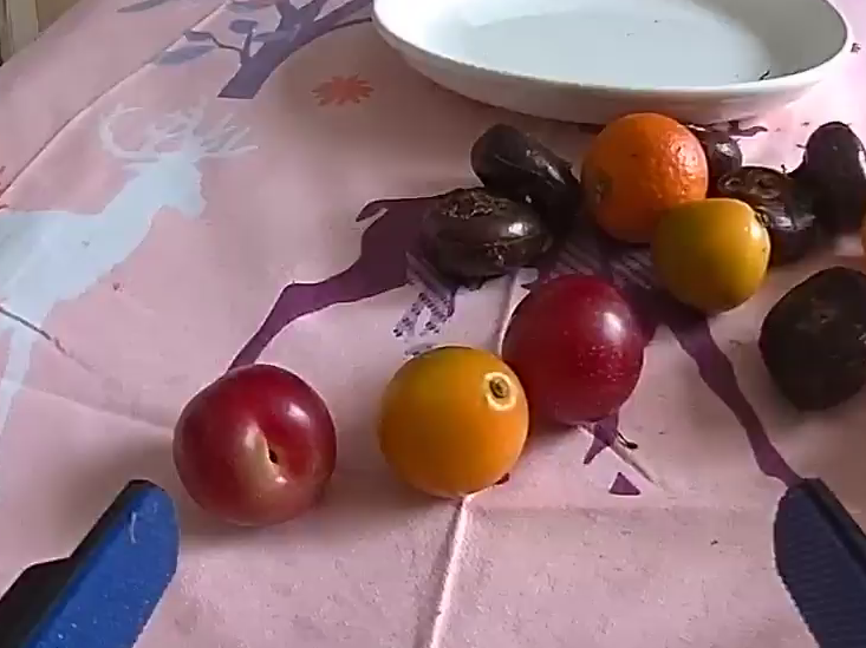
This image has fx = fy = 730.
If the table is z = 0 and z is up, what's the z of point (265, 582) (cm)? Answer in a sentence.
Its height is 0.0 cm.

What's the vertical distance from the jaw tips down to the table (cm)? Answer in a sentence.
I'd estimate 4.6 cm.

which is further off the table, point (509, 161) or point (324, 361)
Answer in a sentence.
It's point (509, 161).

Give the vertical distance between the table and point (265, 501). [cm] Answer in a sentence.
It's 1.8 cm up.

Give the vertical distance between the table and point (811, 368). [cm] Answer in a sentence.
It's 1.5 cm up.

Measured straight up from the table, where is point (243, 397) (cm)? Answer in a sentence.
Its height is 3.3 cm.

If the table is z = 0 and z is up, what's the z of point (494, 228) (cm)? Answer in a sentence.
Its height is 1.8 cm.

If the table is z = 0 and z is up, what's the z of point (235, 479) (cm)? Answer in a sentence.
It's 2.5 cm up.

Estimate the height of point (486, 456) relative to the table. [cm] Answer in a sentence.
Its height is 1.8 cm.

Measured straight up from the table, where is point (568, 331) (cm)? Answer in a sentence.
Its height is 2.8 cm.

